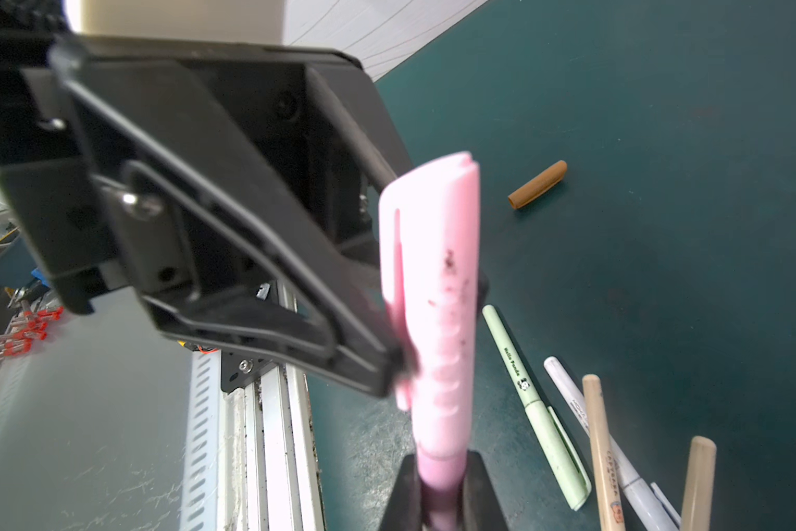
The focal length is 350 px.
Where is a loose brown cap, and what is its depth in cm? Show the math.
Position in the image: (538, 184)
Opposite edges: (511, 205), (567, 166)
Size in pixels = √((567 − 511)² + (205 − 166)²) = 68 px
Real size ≈ 5.9 cm
Distance from the camera = focal length × real size ÷ size in pixels = 350 × 5.9 ÷ 68 = 30.4 cm
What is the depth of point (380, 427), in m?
0.276
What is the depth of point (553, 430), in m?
0.220
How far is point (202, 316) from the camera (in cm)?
9.4
